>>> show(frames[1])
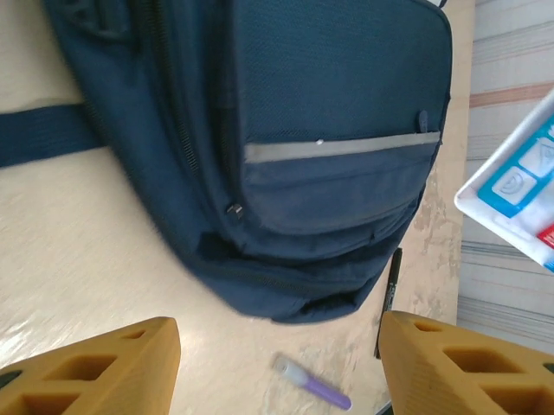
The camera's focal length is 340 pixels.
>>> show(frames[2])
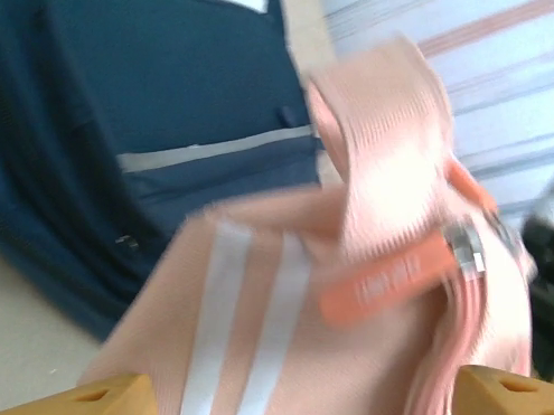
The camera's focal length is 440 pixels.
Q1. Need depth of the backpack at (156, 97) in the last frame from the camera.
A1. The depth is 25.1 cm.

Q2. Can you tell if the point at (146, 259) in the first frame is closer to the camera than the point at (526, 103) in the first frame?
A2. Yep.

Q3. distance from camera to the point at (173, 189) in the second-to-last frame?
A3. Its depth is about 18.2 cm.

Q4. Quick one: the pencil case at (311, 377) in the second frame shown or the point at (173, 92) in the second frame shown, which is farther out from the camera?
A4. I'd go with the point at (173, 92) in the second frame shown.

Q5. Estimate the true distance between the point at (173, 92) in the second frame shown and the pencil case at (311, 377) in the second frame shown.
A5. That's roughly 20.6 cm.

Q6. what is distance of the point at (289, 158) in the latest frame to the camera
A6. The point at (289, 158) in the latest frame sits about 36.1 cm away.

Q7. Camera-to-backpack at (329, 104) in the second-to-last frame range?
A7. It's about 21.3 cm away.

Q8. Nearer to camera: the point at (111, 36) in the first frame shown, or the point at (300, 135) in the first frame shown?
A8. Going with the point at (111, 36) in the first frame shown.

